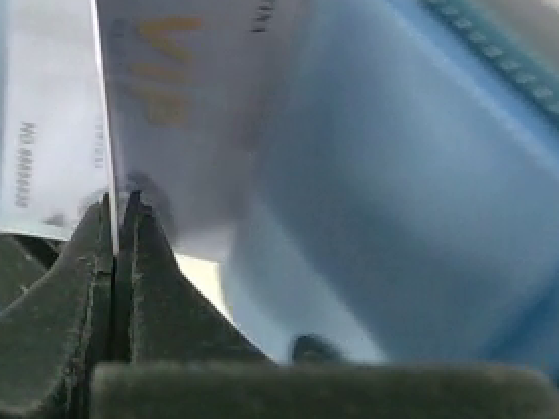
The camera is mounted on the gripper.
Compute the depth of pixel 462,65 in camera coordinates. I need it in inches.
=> The camera is 4.5 inches from pixel 462,65.
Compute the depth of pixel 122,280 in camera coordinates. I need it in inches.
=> The camera is 4.2 inches from pixel 122,280.
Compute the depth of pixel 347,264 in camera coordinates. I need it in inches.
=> The camera is 5.8 inches from pixel 347,264.
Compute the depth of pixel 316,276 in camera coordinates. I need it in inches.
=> The camera is 6.1 inches from pixel 316,276.
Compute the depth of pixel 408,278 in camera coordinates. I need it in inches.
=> The camera is 5.4 inches from pixel 408,278.
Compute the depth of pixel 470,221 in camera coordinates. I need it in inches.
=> The camera is 4.8 inches from pixel 470,221.
